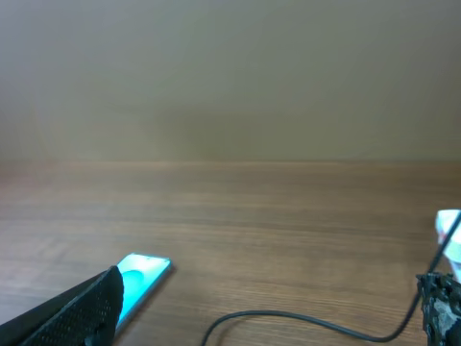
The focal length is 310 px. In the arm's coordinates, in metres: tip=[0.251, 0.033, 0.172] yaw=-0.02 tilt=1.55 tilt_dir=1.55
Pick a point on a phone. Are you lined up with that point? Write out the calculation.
Phone: pixel (145, 269)
Where the gripper would land if it went straight down: below the image
Error right in the image ≈ -0.166 m
Error up in the image ≈ 0.211 m
Image right, in the arm's axes = (cos(yaw), sin(yaw)) = (cos(-0.02), sin(-0.02)) = (1.000, -0.020)
Image up, in the arm's axes = (-sin(yaw), cos(yaw)) = (0.020, 1.000)
Move = error right * image right + error up * image up = -0.166 * (1.000, -0.020) + 0.211 * (0.020, 1.000) = (-0.162, 0.214) m
Goal = tip + move = (0.251, 0.033) + (-0.162, 0.214) = (0.089, 0.247) m
Distance to move = sqrt((-0.162)^2 + 0.214^2) = 0.268 m
Lined up (within 0.02 m)? 0.268 >= 0.02, so no
